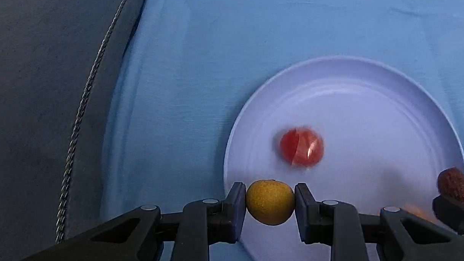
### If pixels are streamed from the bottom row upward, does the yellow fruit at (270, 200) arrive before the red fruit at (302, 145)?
yes

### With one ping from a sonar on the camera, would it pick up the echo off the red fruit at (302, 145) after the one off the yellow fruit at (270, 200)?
yes

